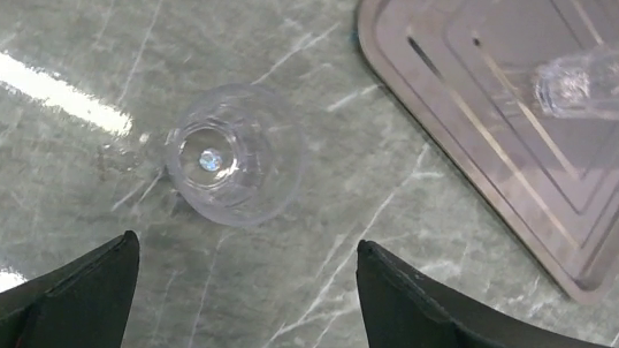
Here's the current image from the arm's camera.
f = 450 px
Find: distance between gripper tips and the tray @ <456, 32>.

Around 27.4 cm

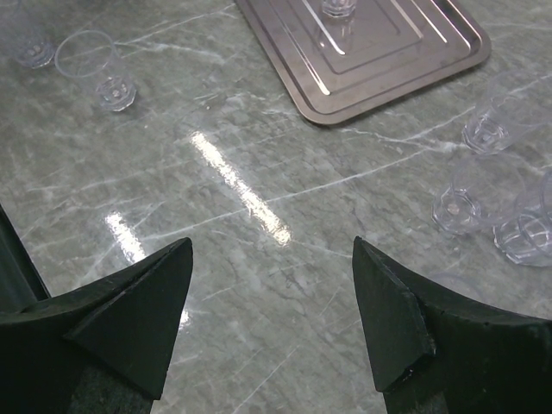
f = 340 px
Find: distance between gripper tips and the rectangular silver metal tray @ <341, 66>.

Around 34.4 cm

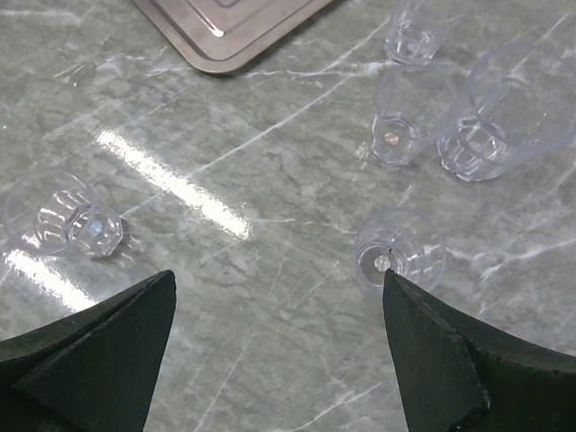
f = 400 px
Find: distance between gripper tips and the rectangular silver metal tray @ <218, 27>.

Around 33.2 cm

